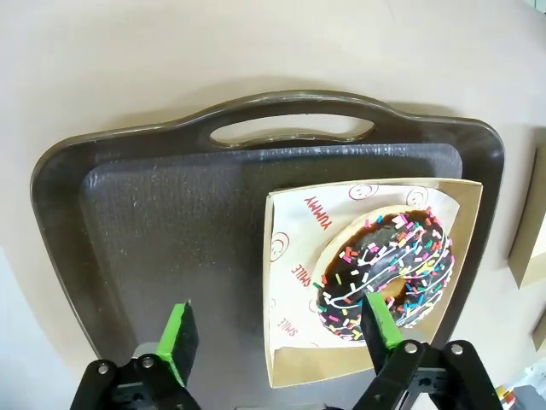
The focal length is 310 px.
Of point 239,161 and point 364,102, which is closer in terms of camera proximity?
point 364,102

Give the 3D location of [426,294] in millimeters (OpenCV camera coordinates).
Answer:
(95, 53, 171)

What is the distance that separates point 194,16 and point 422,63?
0.14m

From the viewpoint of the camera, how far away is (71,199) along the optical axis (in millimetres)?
153

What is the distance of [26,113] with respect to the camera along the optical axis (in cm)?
13.5

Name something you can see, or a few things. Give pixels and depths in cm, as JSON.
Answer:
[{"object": "textured brown tray", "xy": [171, 214], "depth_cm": 17.3}, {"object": "shallow cardboard lined box", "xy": [294, 257], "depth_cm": 17.6}, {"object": "sprinkled donut", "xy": [388, 269], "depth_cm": 15.5}]

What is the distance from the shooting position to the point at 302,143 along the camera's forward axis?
6.44 inches

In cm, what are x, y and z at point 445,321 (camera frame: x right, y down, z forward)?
(15.0, 9.8, 22.7)

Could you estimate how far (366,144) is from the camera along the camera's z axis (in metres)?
0.17

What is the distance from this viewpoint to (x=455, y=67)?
0.16 meters

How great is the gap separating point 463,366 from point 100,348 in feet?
0.71

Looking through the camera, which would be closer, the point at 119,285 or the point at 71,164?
the point at 71,164

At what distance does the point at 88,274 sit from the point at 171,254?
0.195 ft

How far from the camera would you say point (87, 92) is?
0.14 m

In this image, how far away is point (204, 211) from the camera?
175 mm

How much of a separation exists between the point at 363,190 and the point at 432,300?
9.1 cm

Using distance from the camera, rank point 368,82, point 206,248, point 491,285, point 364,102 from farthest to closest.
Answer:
point 491,285, point 206,248, point 368,82, point 364,102

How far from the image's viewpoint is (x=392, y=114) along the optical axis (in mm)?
139
